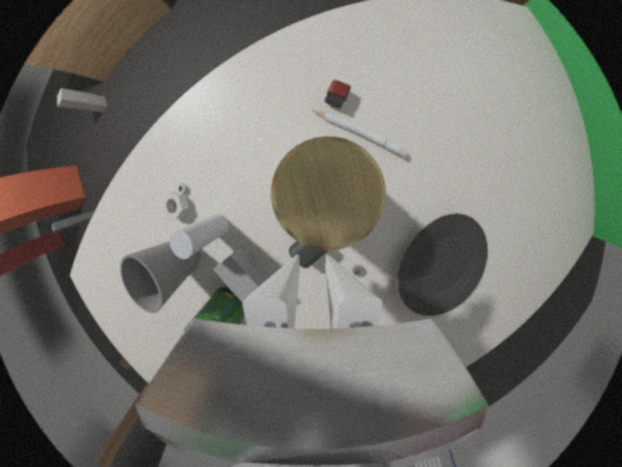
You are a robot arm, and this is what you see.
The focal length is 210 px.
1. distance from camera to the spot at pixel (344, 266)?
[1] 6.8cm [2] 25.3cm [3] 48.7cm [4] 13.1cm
[2]
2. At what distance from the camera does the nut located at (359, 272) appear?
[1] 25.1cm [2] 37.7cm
[1]
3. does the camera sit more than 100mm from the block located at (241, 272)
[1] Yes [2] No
[1]
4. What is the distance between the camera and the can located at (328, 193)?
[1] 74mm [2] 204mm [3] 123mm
[3]
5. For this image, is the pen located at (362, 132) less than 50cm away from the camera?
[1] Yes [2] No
[1]
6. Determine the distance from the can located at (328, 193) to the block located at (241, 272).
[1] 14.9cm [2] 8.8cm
[1]
